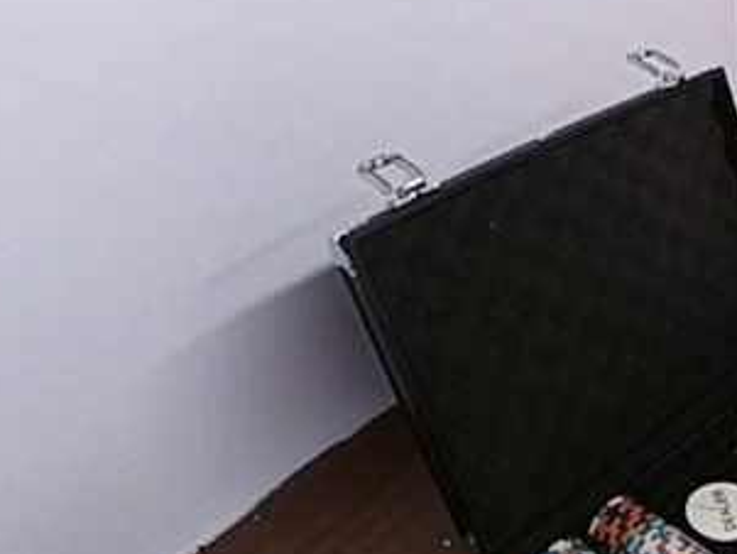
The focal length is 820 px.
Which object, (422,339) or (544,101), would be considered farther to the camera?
(544,101)

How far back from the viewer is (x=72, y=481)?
49.9 centimetres

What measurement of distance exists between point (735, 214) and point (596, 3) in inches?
10.07

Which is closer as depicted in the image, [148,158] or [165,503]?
[148,158]

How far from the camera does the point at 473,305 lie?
433 millimetres

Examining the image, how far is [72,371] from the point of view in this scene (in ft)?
1.59

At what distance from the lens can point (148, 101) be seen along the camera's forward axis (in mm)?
470

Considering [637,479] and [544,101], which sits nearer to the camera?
[637,479]

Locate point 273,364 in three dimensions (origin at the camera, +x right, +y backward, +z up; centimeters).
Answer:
(-6.7, -57.6, -6.0)

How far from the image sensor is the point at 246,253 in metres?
0.54

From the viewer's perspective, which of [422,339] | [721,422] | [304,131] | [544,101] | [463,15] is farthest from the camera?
[544,101]

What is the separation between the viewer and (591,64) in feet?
2.29

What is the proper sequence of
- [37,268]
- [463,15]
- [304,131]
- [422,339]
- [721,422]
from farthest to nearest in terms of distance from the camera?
1. [463,15]
2. [304,131]
3. [721,422]
4. [37,268]
5. [422,339]

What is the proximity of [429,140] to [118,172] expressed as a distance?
242 mm

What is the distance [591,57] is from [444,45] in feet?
0.57

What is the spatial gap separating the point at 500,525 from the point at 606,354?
12.1 cm

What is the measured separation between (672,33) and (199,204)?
510 mm

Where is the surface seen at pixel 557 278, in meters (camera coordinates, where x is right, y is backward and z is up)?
(0.106, -0.458, 0.000)

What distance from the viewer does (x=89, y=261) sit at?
474mm

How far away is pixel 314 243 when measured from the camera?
0.57 meters

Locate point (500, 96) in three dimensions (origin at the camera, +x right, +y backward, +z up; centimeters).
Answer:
(10.3, -64.4, 14.5)

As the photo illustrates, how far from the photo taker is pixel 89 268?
47.5cm

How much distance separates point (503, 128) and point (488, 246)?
244 mm
